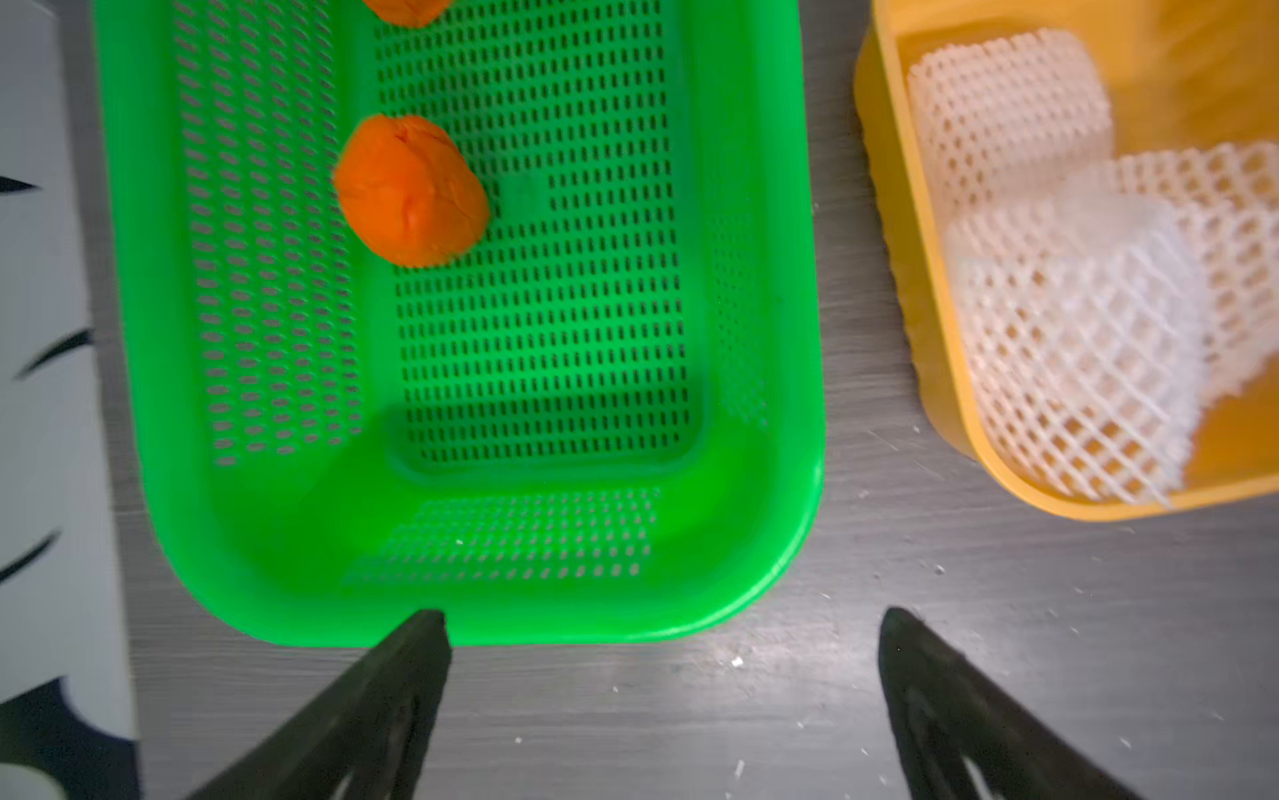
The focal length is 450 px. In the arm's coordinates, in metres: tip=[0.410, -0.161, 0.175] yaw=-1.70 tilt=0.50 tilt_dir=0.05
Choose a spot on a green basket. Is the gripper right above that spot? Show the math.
Green basket: at (521, 437)
Going straight down, the gripper lands at: (673, 512)
Offset right in the image ≈ -0.087 m
Offset up in the image ≈ 0.027 m
Image right, in the arm's axes = (cos(yaw), sin(yaw)) = (cos(-1.70), sin(-1.70)) = (-0.129, -0.992)
Image up, in the arm's axes = (-sin(yaw), cos(yaw)) = (0.992, -0.129)
Move = offset right × image right + offset up × image up = -0.087 × (-0.129, -0.992) + 0.027 × (0.992, -0.129) = (0.038, 0.083) m
Target = tip + move = (0.410, -0.161) + (0.038, 0.083) = (0.448, -0.078) m
Distance to move = √(0.038² + 0.083²) = 0.091 m
Lined up (within 0.02 m)? 0.091 ≥ 0.02, so no
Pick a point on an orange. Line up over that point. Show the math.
Orange: at (410, 193)
Going straight down, the gripper lands at: (673, 512)
Offset right in the image ≈ -0.113 m
Offset up in the image ≈ 0.132 m
Image right, in the arm's axes = (cos(yaw), sin(yaw)) = (cos(-1.70), sin(-1.70)) = (-0.129, -0.992)
Image up, in the arm's axes = (-sin(yaw), cos(yaw)) = (0.992, -0.129)
Move = offset right × image right + offset up × image up = -0.113 × (-0.129, -0.992) + 0.132 × (0.992, -0.129) = (0.146, 0.095) m
Target = tip + move = (0.410, -0.161) + (0.146, 0.095) = (0.556, -0.066) m
Distance to move = √(0.146² + 0.095²) = 0.174 m
Lined up before moving (within 0.02 m)? 0.174 ≥ 0.02, so no
